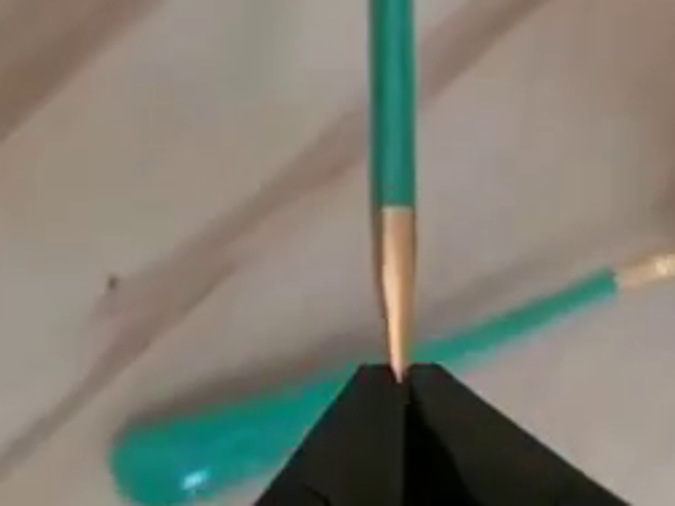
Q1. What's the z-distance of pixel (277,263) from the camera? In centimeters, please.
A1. About 16.8 centimeters.

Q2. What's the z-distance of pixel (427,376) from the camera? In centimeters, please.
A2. About 9.9 centimeters.

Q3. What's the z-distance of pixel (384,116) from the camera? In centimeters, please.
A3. About 16.7 centimeters.

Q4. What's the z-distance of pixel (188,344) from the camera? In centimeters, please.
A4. About 16.6 centimeters.

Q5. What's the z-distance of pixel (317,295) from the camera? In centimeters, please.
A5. About 17.3 centimeters.

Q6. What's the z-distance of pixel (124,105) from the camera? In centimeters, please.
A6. About 15.0 centimeters.

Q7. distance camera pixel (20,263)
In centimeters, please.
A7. About 15.1 centimeters.

